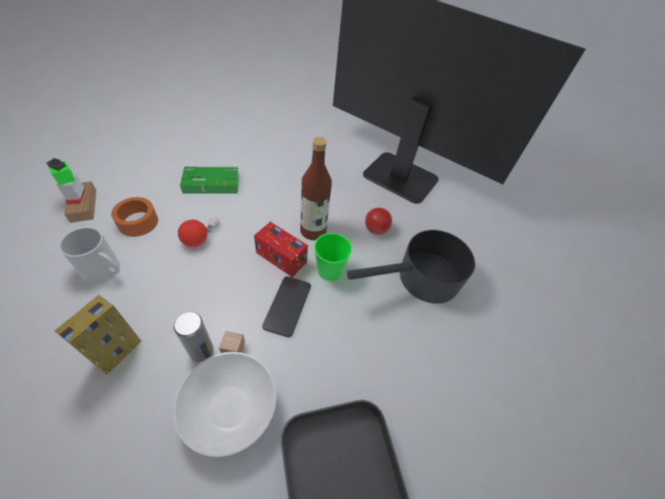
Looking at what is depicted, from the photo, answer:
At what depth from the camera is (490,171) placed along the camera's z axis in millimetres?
1006

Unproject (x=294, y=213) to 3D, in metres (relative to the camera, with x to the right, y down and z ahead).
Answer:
(-0.112, -0.107, 1.066)

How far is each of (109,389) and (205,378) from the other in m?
0.192

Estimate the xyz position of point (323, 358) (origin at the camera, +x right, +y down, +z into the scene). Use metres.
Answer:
(-0.019, 0.242, 0.804)

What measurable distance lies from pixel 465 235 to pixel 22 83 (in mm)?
1679

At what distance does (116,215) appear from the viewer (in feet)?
3.079

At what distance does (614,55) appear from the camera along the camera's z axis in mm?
2026

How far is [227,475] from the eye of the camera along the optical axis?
654 mm

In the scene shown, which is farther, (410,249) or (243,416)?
(410,249)

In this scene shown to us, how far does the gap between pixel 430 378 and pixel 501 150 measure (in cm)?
61.3

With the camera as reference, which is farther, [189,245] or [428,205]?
[428,205]

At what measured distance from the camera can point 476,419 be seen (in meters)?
0.753

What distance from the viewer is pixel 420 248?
0.995m

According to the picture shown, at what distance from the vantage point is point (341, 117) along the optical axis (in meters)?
1.397

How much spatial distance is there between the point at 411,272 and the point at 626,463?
1.864 feet

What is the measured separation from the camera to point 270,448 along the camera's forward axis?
68.6 centimetres

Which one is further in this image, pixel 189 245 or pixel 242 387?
pixel 189 245
